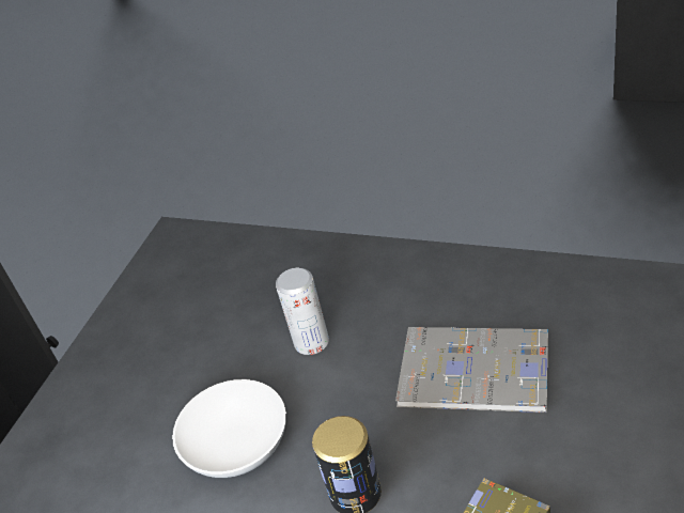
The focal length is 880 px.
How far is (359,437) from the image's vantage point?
102.3 centimetres

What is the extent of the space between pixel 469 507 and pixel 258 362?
16.27 inches

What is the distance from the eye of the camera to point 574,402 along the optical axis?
45.50 inches

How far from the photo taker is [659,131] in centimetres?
263.8

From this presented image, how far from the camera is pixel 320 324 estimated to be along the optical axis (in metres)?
1.269

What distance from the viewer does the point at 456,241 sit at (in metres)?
2.431

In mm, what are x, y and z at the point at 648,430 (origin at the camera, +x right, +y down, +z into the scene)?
(387, 219, 1105)

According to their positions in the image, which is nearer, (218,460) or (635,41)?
(218,460)

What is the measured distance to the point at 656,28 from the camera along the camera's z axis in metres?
2.590

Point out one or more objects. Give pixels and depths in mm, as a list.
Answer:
- book (475, 369): 1209 mm
- can (302, 310): 1234 mm
- bowl (230, 429): 1217 mm

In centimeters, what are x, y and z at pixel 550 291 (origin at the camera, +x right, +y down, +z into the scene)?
(31.3, 5.2, 131.1)

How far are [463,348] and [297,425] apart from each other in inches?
10.06

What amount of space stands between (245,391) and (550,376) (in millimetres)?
421

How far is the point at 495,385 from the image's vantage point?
1.183 m

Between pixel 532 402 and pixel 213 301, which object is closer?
pixel 532 402

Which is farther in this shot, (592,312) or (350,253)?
(350,253)

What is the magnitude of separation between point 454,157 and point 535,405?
5.419 ft

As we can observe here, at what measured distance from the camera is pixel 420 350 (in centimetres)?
125.2
